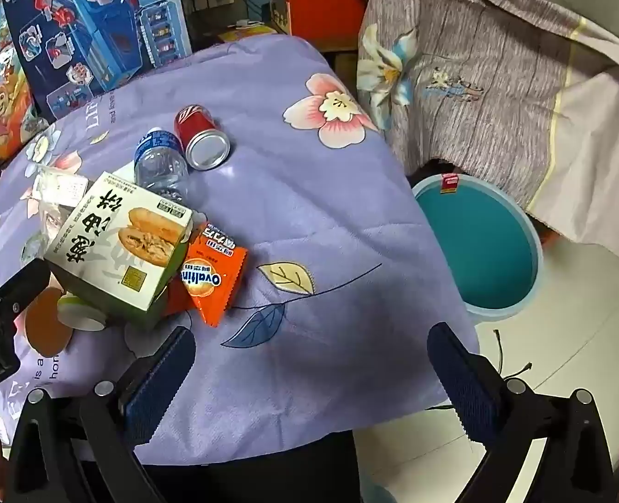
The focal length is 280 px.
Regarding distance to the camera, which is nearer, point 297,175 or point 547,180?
point 297,175

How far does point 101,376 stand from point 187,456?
113mm

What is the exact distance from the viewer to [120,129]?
371mm

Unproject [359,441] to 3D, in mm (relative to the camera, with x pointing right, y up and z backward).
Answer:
(118, -454, -559)

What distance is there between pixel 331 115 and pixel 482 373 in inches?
14.35

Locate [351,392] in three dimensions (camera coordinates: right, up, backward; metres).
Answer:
(0.032, -0.107, -0.195)

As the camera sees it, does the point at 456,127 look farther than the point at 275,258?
Yes

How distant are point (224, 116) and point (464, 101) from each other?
43.5 cm

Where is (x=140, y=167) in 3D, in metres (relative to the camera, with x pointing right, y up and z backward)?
(-0.189, 0.094, -0.267)

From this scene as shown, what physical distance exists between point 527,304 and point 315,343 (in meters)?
0.28

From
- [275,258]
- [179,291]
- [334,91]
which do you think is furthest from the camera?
[334,91]

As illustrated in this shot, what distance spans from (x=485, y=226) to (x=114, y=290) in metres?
0.51

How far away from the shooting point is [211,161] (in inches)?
12.48

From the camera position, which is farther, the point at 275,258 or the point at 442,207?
the point at 442,207

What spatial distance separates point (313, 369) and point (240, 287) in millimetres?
94

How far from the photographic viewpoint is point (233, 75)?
1.437ft

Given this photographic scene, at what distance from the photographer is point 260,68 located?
0.44 metres

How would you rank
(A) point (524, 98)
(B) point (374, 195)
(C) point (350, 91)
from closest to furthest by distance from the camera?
1. (B) point (374, 195)
2. (A) point (524, 98)
3. (C) point (350, 91)

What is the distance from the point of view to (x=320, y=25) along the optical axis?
0.52 meters

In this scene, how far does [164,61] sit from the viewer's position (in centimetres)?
44.7

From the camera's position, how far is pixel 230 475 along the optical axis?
0.661 ft

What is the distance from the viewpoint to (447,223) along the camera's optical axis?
0.45m

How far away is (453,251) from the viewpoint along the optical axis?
0.48m
